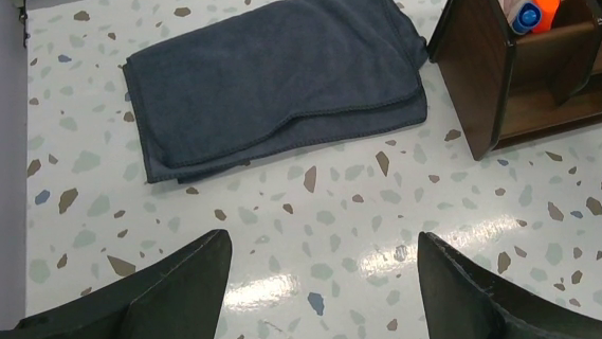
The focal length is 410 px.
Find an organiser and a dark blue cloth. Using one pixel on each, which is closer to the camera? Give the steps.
Organiser: pixel (518, 89), depth ≈ 39.0 cm
Dark blue cloth: pixel (315, 67), depth ≈ 43.6 cm
Compare the depths: 39.0 < 43.6
Closer: organiser
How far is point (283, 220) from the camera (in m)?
0.394
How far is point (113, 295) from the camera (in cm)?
8.6
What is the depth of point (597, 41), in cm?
32.1
